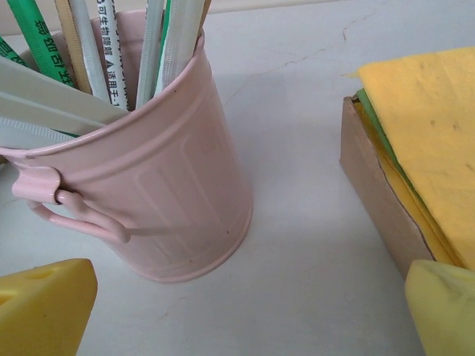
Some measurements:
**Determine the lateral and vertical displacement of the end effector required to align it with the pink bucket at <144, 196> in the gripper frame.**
4.1 centimeters left, 0.7 centimeters up

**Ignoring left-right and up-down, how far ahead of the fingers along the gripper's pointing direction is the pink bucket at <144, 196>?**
3.3 centimeters

